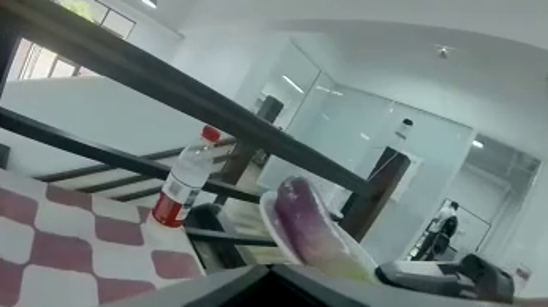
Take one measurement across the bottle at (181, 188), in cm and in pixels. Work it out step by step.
Actual span ≈ 19.9 cm
Edges: (164, 223), (212, 128)
Span in pixels = sqrt((212 - 164)^2 + (223 - 128)^2) = 106 px
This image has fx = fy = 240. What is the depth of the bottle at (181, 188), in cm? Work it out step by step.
Distance = focal length * actual span / span in pixels = 240 * 19.9 / 106 = 45.1 cm
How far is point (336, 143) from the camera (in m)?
4.14
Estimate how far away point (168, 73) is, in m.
0.48
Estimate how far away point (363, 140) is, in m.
3.83
